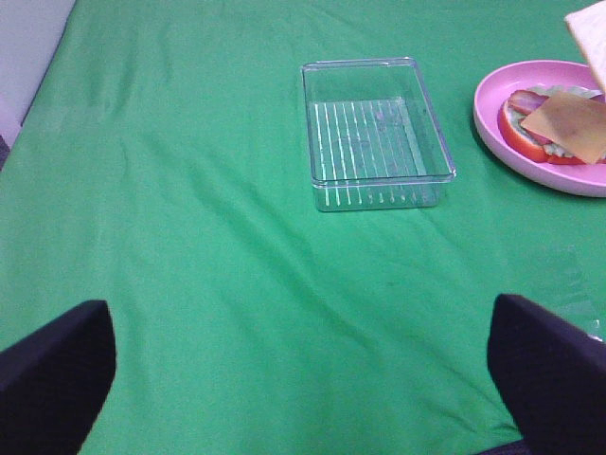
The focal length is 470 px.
The lateral and vertical move bringing the gripper in line with the white bread slice at pixel [585, 24] is 253 mm right and 75 mm up.
Laterally, the green cloth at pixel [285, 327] lies away from the gripper tips by 10 mm left.
In the pointing direction, the distance still to close between the jaws and the white bread slice at pixel [585, 24] is 336 mm.
Measured along the approach axis, the fingertips are short of the green cloth by 222 mm.
